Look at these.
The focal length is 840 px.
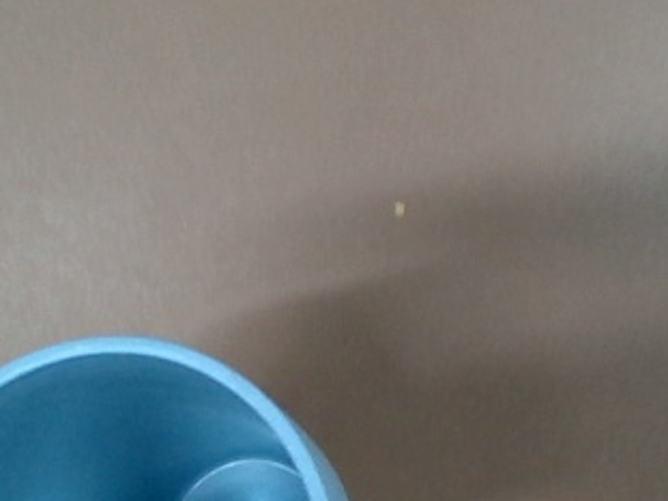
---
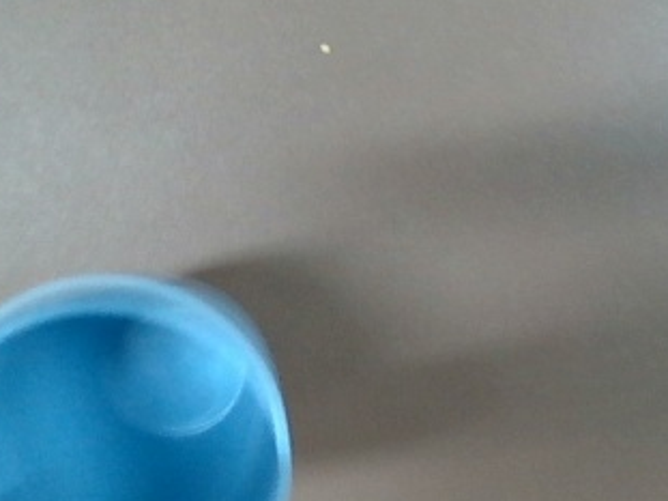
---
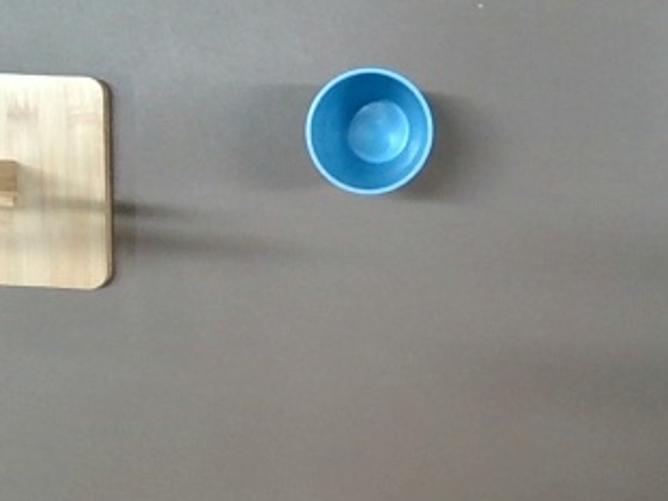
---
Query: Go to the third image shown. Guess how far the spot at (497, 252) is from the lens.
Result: It's 63.3 cm away.
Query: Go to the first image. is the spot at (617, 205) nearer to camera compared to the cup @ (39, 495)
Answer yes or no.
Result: No
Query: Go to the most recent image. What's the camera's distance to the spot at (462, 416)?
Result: Around 65.6 cm.
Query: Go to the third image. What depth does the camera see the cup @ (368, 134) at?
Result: Somewhere near 62.5 cm.
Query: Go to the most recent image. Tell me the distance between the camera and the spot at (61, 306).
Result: Somewhere near 67.3 cm.
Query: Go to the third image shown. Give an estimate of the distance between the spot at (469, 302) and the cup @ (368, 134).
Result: 15.0 cm or so.
